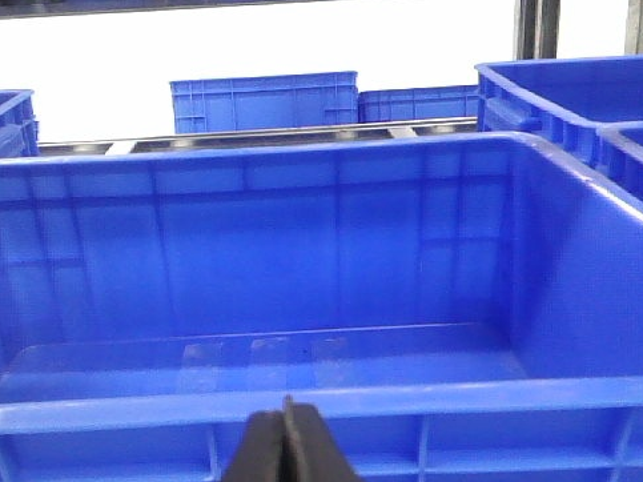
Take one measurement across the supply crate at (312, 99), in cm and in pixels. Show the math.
Physical size ≈ 42.2 cm
Edge pixels: (173, 107), (356, 97)
Size in pixels = √((356 − 173)² + (107 − 97)²) = 183 px
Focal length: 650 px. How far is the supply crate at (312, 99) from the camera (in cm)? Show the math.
Distance = focal length × physical size / size in pixels = 650 × 42.2 / 183 = 149.9 cm
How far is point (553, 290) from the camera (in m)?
0.433
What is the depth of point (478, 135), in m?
0.494
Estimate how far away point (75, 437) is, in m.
0.213
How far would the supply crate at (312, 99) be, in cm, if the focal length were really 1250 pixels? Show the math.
Distance = focal length × physical size / size in pixels = 1250 × 42.2 / 183 = 288.3 cm
